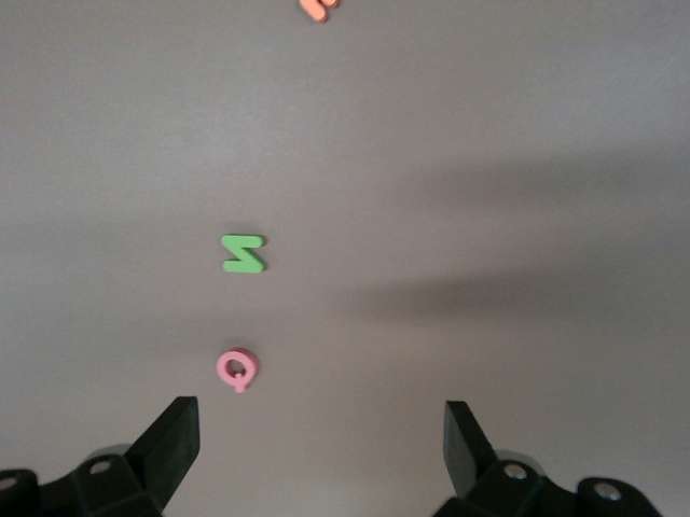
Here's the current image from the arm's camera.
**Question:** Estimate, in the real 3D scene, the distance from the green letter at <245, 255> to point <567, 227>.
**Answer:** 9.5 inches

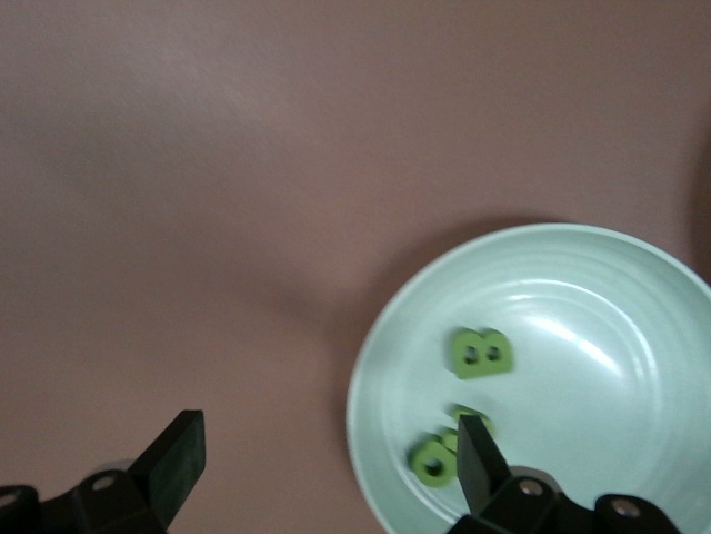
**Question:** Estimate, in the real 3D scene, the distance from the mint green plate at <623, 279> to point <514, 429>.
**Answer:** 3.8 inches

